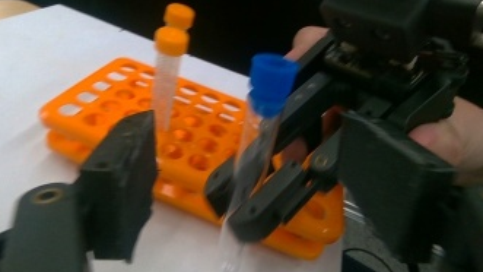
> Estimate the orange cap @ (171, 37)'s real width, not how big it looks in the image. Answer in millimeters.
20 millimeters.
